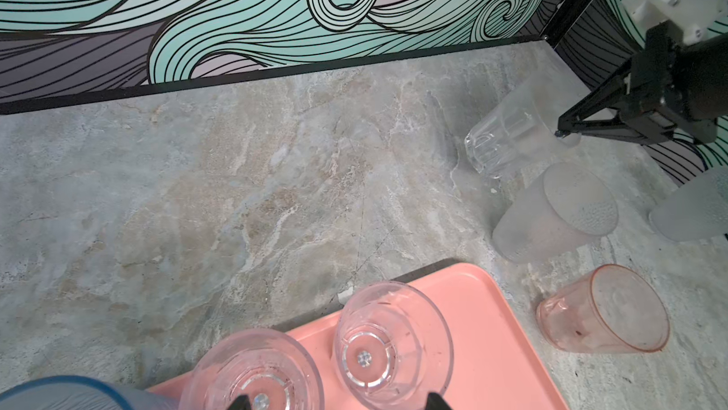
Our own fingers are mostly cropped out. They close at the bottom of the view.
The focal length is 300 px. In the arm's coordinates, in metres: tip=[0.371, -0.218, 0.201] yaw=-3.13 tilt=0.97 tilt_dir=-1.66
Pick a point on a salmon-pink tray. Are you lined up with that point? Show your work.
Salmon-pink tray: pixel (504, 394)
Spot straight below the gripper: (306, 403)
Offset right in the picture ~ 0.192 m
Offset up in the picture ~ 0.007 m
Picture right, in the arm's axes = (cos(yaw), sin(yaw)) = (cos(-3.13), sin(-3.13)) = (-1.000, -0.012)
Picture up, in the arm's axes = (-sin(yaw), cos(yaw)) = (0.012, -1.000)
Move = offset right * picture right + offset up * picture up = 0.192 * (-1.000, -0.012) + 0.007 * (0.012, -1.000) = (-0.192, -0.009) m
New position = tip + move = (0.371, -0.218) + (-0.192, -0.009) = (0.179, -0.227) m
Distance to move = sqrt((-0.192)**2 + (-0.009)**2) = 0.192 m
Lined up (within 0.02 m)? 0.192 >= 0.02, so no
